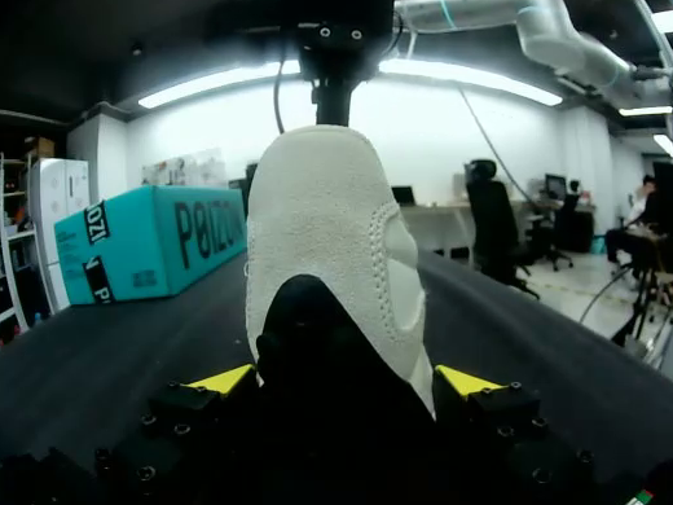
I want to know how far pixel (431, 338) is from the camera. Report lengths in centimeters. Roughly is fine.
17 cm
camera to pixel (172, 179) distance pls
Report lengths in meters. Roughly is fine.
2.97 m
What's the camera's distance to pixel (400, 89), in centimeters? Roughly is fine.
299 cm
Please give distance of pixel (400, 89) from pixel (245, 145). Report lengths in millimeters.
2045 mm
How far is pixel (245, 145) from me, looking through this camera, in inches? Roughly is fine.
117 in
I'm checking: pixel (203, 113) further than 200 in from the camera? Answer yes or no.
no
